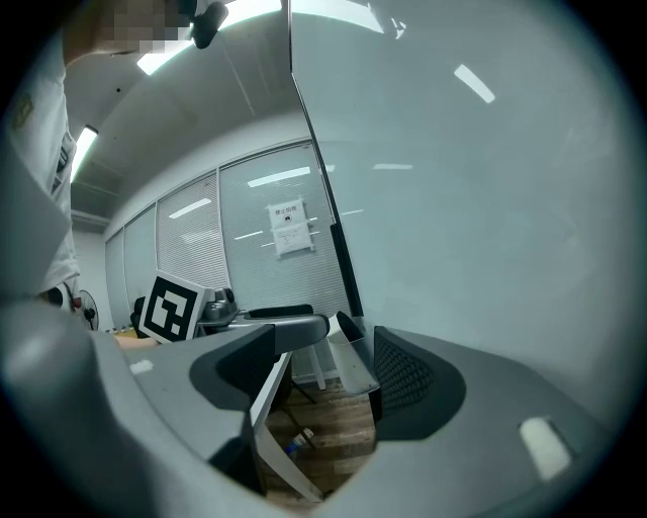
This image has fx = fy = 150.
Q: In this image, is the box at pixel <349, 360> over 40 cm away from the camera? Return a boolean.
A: False
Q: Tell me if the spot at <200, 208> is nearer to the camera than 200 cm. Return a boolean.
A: True
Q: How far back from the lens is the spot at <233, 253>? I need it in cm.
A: 127.4 cm
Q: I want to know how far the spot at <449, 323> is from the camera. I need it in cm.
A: 7.4 cm
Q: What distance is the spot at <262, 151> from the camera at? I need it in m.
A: 1.322 m
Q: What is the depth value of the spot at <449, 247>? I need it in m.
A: 0.068 m
